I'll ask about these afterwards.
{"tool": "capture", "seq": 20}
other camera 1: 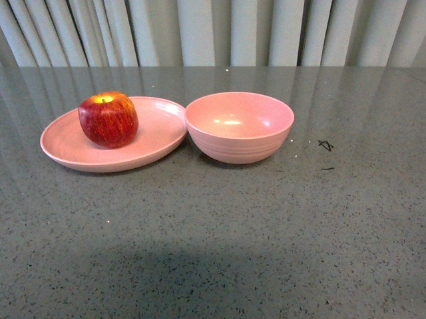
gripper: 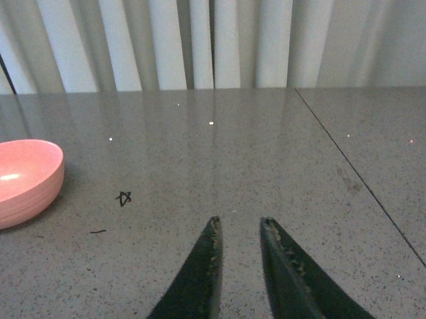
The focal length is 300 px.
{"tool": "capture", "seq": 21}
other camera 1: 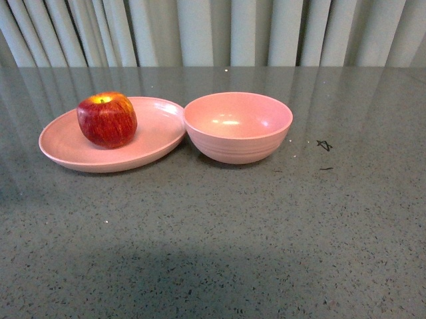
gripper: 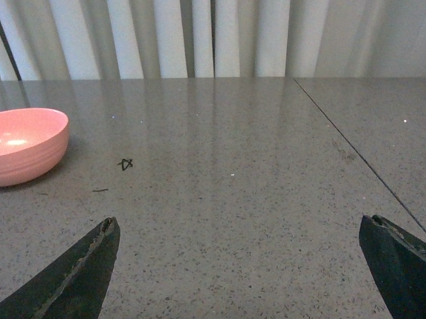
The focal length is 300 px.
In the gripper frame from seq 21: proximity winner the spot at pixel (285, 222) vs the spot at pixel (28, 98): the spot at pixel (285, 222)
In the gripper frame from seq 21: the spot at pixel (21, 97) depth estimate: 61 centimeters
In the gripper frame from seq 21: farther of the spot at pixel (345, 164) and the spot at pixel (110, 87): the spot at pixel (110, 87)
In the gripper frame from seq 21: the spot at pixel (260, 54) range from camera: 72 centimeters
